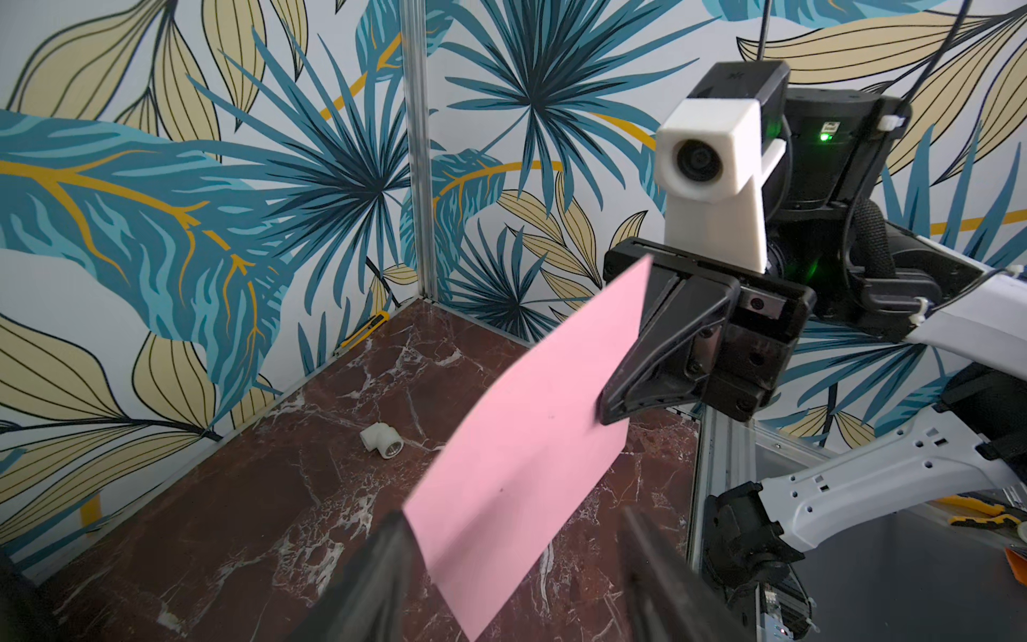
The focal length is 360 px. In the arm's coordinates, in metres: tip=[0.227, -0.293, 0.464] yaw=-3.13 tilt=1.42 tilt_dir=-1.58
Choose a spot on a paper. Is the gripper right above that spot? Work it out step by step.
Paper: at (515, 471)
Going straight down, the gripper lands at: (490, 630)
Error right in the picture ~ 0.002 m
Error up in the picture ~ 0.023 m
Picture right, in the arm's axes = (cos(yaw), sin(yaw)) = (cos(-3.13), sin(-3.13)) = (-1.000, -0.012)
Picture up, in the arm's axes = (-sin(yaw), cos(yaw)) = (0.012, -1.000)
Move = error right * picture right + error up * picture up = 0.002 * (-1.000, -0.012) + 0.023 * (0.012, -1.000) = (-0.002, -0.023) m
Goal = tip + move = (0.227, -0.293) + (-0.002, -0.023) = (0.225, -0.316) m
Distance to move = sqrt((-0.002)**2 + (-0.023)**2) = 0.023 m
Lined up (within 0.02 m)? 0.023 >= 0.02, so no
